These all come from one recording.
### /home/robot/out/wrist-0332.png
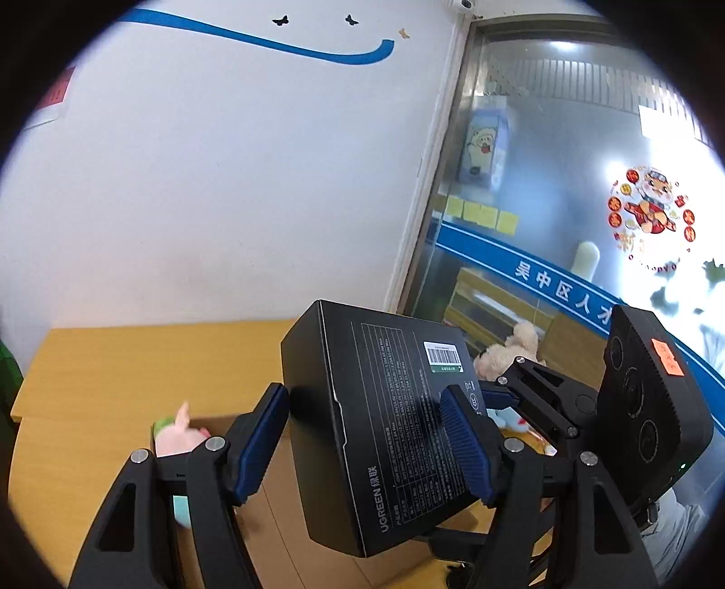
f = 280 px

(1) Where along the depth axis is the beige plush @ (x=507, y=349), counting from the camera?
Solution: 65.8 cm
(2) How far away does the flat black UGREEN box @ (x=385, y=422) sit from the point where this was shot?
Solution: 10.6 cm
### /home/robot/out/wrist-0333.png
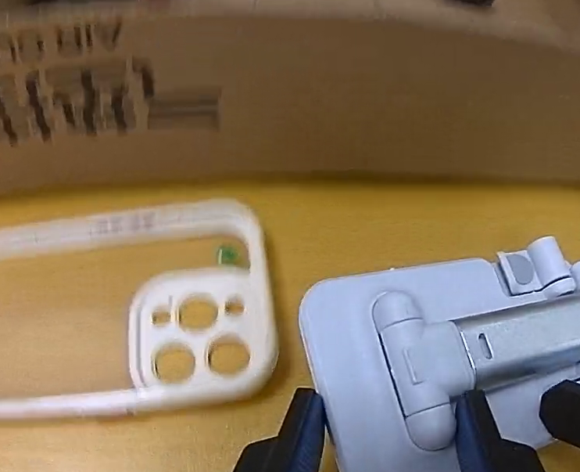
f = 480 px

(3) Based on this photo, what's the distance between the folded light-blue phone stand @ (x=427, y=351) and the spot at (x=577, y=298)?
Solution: 6.0 cm
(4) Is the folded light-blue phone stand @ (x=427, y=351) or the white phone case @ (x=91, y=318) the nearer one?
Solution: the folded light-blue phone stand
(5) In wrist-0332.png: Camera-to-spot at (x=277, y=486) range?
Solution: 38.1 cm
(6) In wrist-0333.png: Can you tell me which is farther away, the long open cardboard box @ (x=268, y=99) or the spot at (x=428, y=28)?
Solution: the long open cardboard box @ (x=268, y=99)
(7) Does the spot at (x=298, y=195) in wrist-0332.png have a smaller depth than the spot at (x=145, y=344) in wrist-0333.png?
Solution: nope
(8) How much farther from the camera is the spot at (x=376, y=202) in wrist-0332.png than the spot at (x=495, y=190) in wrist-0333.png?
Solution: 68.1 cm
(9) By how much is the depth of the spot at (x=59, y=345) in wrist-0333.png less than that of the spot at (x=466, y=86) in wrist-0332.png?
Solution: 62.7 cm
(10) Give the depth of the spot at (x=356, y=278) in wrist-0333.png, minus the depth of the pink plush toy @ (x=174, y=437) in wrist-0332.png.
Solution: -15.9 cm
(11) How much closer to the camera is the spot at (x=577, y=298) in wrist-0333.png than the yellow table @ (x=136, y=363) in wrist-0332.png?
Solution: 37.5 cm
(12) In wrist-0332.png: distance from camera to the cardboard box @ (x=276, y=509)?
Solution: 34.1 cm
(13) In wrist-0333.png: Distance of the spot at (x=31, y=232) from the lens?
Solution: 18.0 cm
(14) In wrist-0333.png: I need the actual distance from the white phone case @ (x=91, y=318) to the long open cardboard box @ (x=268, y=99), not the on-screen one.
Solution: 9.9 cm
